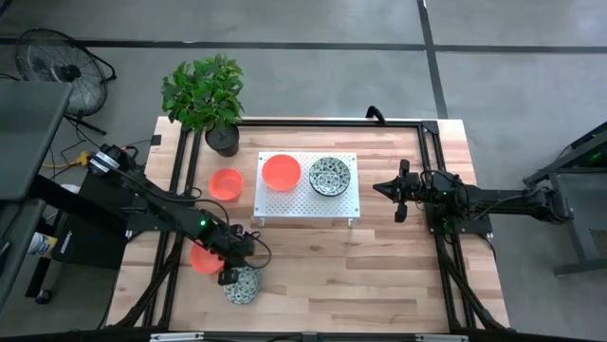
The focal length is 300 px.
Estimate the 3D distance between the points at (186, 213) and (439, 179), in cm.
65.3
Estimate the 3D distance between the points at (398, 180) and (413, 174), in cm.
7.0
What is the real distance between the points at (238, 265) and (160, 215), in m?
0.270
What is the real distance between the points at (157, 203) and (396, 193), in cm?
64.0
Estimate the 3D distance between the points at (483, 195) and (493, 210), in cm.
7.7
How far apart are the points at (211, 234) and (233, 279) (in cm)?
14.9
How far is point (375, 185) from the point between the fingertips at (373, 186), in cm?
0.8
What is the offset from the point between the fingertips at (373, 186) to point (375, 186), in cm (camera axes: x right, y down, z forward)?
0.4, 0.0, -0.8
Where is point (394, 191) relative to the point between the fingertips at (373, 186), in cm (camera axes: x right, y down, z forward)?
5.2, 1.2, -4.1
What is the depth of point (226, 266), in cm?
84.7
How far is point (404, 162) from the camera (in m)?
0.917
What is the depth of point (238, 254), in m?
0.759
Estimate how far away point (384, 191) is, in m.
0.909
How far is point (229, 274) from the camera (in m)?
0.821
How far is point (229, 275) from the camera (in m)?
0.817
